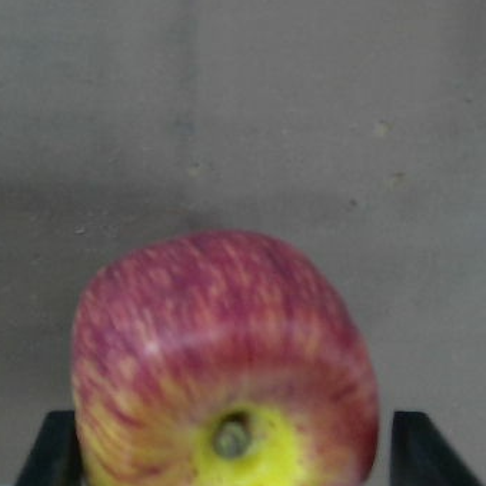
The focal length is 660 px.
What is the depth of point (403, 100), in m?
0.184
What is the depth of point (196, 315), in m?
0.135
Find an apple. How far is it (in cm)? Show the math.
Pixel: (225, 379)
Edges: (76, 423), (370, 368)
Span in pixels = sqrt((370 - 76)**2 + (423 - 368)**2) = 299 px
Physical span ~ 6.4 cm
Distance = focal length * physical span / span in pixels = 660 * 6.4 / 299 = 14.1 cm
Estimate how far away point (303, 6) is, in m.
0.180
